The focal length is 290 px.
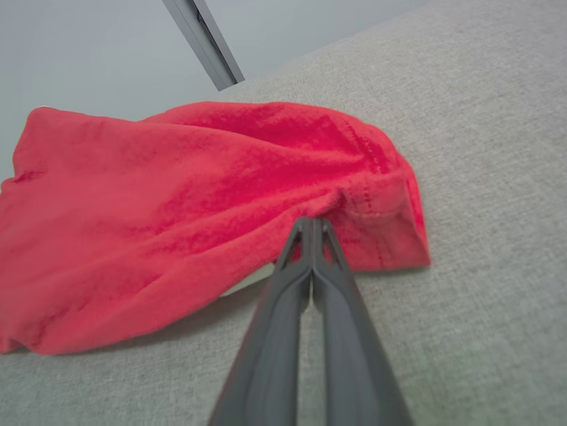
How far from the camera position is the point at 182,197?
0.583 ft

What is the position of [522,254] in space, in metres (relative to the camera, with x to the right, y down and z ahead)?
(0.089, 0.015, 0.097)

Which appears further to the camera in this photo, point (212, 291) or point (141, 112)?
point (141, 112)

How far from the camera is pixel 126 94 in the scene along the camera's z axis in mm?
627

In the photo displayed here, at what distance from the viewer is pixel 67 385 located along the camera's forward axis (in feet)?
0.470

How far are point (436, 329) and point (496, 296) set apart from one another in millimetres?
25

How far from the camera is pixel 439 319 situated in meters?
0.097

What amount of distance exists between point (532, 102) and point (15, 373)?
0.317 m

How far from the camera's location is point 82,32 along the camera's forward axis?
0.540m

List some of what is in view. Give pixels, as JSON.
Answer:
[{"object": "hem", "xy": [379, 207]}]

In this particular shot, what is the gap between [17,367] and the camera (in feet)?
0.542

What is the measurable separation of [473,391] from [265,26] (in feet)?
2.053

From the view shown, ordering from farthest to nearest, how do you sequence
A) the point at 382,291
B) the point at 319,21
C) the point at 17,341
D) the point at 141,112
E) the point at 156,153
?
the point at 141,112 > the point at 319,21 > the point at 156,153 > the point at 17,341 > the point at 382,291

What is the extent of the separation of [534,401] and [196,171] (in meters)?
0.183

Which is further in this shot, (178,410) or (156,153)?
(156,153)

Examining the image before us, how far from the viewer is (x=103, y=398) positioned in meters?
0.131

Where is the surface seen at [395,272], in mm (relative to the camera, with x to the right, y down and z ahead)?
(46, 24, 113)

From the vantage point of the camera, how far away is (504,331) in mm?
87
